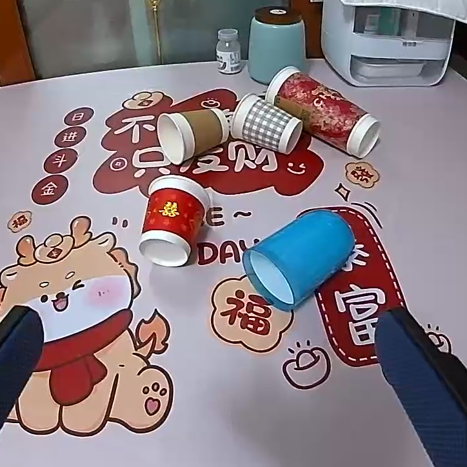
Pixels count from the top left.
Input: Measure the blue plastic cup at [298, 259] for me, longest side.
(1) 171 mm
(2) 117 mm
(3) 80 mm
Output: 2
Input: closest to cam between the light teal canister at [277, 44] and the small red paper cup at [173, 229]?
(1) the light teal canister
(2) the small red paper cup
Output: 2
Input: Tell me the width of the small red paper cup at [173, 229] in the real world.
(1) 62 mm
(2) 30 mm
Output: 1
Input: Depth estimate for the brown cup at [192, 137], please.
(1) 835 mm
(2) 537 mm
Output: 2
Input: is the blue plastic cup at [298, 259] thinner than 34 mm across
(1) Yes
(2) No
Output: 2
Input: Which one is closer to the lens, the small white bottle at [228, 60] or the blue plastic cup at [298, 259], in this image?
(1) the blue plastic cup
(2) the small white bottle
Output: 1
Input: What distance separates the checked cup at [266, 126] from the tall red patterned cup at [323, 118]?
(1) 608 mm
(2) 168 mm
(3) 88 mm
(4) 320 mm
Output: 3
